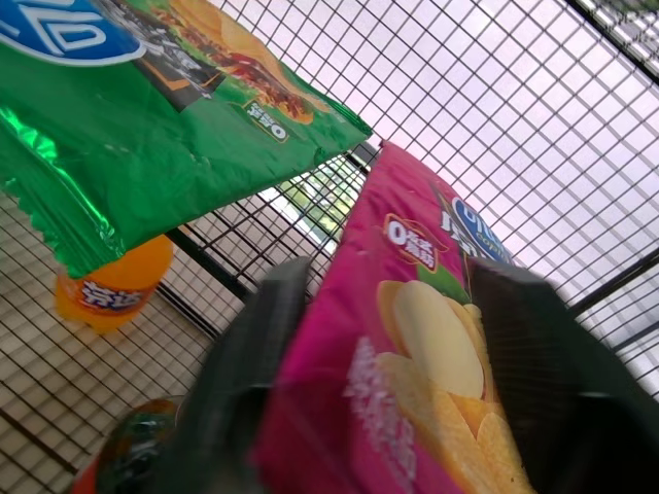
- the pink chip bag at [412, 360] z distance from camera: 7.8 cm
- depth at the green chip bag at [133, 114]: 10.4 cm
- point [44, 394] distance from viewpoint: 25.6 cm
- point [203, 46] z-depth: 16.9 cm
- nearer the camera, point [379, 225] or point [67, 413]: point [379, 225]
- point [425, 423] depth (from camera): 7.1 cm
- point [493, 382] camera distance: 8.4 cm
- point [138, 382] depth estimate: 30.1 cm
